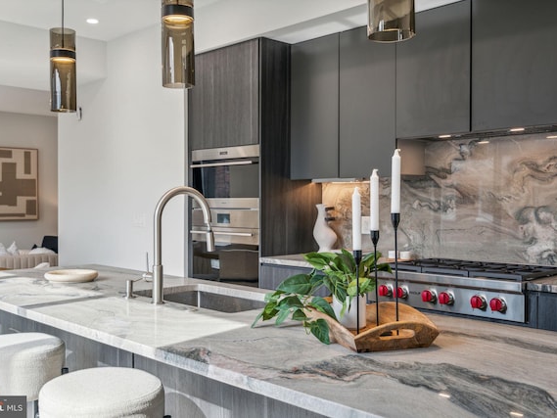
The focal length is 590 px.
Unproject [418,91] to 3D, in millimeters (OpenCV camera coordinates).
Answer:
(794, -667, 3378)

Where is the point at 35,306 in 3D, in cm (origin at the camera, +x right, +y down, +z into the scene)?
(-90, 36, 219)

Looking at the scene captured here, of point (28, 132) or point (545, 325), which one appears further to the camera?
point (28, 132)

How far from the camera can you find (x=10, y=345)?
2.20 m

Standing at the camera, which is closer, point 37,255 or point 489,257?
point 489,257

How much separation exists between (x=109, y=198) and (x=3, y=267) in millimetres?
1832

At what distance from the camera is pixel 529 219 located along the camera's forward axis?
3.27 meters

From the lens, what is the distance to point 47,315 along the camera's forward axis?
2046 mm

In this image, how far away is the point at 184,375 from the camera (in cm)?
195

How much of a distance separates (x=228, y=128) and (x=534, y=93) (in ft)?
6.76

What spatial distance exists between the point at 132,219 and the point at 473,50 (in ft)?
10.4

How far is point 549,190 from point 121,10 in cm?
323

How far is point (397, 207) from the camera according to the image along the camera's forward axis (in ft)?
5.17

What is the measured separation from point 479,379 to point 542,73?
6.79 ft

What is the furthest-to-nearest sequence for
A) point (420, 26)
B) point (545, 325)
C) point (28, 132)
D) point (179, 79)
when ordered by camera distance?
point (28, 132) > point (420, 26) > point (545, 325) > point (179, 79)

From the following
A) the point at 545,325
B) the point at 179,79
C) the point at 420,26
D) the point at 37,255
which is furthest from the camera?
the point at 37,255

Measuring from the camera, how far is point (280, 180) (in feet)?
13.4

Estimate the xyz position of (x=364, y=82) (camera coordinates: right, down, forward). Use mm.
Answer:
(531, -778, 3664)

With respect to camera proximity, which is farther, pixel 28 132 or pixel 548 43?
pixel 28 132

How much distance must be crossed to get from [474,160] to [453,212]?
0.34 metres

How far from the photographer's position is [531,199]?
3265mm

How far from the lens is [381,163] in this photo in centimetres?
359

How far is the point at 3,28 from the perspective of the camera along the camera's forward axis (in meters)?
4.68
